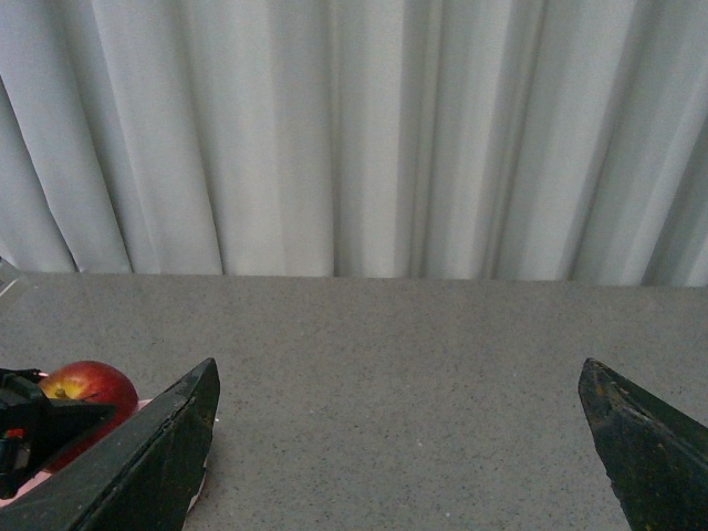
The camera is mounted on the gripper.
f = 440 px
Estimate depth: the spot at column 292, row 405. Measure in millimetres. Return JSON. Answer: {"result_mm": 458}
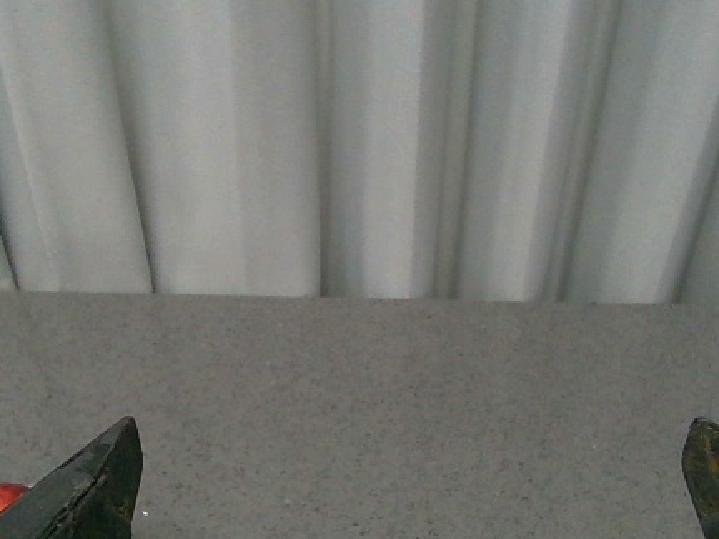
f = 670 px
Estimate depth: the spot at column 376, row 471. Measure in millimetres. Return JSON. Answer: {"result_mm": 471}
